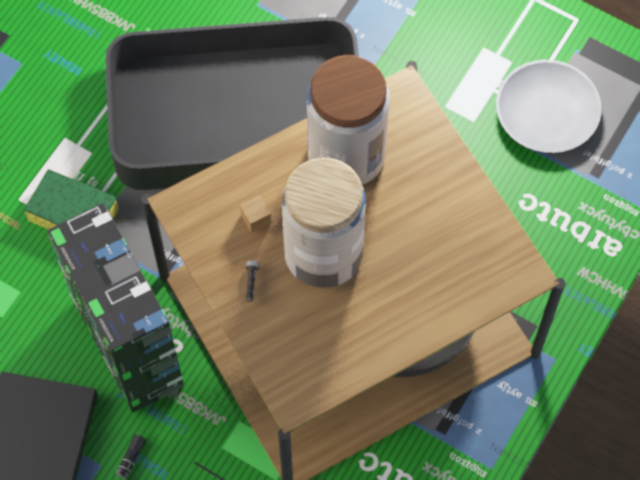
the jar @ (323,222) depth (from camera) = 5 ft
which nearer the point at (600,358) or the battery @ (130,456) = the battery @ (130,456)
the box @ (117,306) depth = 6 ft
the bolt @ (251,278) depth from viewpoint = 6 ft
